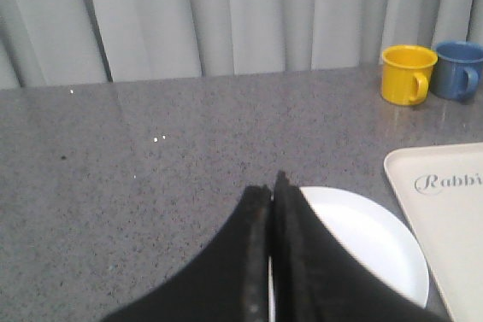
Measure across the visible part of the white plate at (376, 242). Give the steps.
Physical size ~ 14.1 cm
Edges: (325, 187), (428, 290)
Size in pixels = sqrt((428 - 325)**2 + (290 - 187)**2) = 146 px
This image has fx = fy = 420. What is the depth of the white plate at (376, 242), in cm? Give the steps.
Distance from the camera = focal length * physical size / size in pixels = 420 * 14.1 / 146 = 40.6 cm
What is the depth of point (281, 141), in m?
0.56
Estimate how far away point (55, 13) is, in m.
0.64
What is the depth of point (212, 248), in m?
0.08
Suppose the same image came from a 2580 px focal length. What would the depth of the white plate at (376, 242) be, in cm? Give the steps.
Distance from the camera = focal length * physical size / size in pixels = 2580 * 14.1 / 146 = 249.2 cm
